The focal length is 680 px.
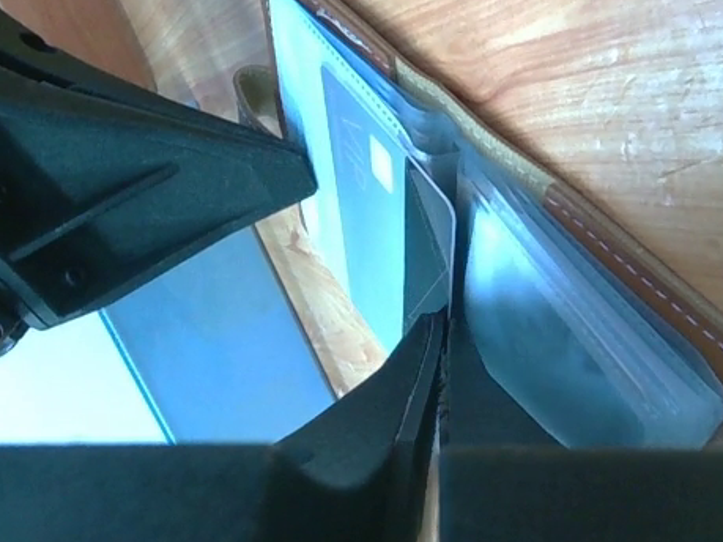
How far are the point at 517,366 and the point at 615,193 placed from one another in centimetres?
3.7

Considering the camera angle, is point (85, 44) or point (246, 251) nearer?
point (246, 251)

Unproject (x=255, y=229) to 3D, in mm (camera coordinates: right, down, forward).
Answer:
(-47, -19, 321)

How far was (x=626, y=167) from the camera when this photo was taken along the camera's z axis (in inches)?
3.78

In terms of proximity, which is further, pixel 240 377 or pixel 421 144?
pixel 240 377

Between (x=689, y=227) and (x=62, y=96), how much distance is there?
0.15 m

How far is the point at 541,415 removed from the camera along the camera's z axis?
0.383 ft

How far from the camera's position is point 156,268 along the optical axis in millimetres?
198

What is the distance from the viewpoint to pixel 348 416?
3.56 inches

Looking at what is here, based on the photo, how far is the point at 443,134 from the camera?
12.4 cm

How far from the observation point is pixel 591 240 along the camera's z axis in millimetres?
104

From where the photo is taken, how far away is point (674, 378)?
9.1 centimetres

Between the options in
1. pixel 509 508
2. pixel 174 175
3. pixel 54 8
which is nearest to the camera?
pixel 509 508

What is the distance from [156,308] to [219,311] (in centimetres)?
2.6

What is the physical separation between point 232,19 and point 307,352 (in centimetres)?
16.3

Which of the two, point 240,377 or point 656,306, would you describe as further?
point 240,377

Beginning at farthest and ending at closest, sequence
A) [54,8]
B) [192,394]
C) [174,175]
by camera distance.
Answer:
[54,8], [192,394], [174,175]

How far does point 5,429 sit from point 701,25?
90.3 centimetres

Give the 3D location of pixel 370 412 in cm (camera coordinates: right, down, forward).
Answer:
(0.2, 1.9, 9.2)

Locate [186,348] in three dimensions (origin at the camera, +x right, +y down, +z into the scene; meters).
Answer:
(-0.073, 0.033, 0.308)

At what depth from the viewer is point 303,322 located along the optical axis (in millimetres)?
327

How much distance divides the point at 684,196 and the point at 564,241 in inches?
0.87

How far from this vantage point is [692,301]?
0.09m
